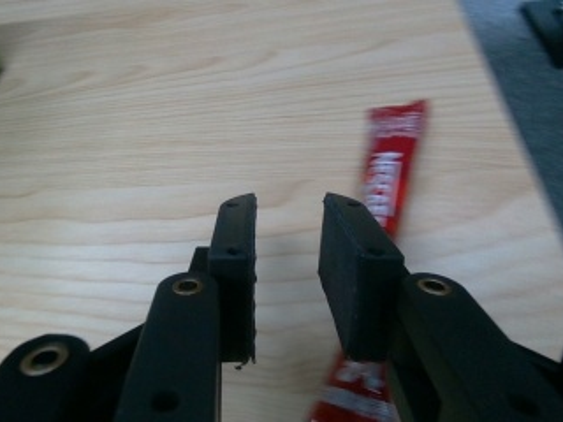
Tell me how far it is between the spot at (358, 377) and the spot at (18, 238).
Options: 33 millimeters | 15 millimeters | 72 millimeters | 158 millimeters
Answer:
158 millimeters
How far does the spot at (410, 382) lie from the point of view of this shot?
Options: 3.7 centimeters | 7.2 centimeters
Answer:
7.2 centimeters
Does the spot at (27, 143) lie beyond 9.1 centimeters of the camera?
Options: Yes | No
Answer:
Yes
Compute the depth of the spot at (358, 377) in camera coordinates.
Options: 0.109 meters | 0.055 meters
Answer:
0.109 meters
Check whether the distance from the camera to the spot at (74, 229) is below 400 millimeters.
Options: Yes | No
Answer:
Yes
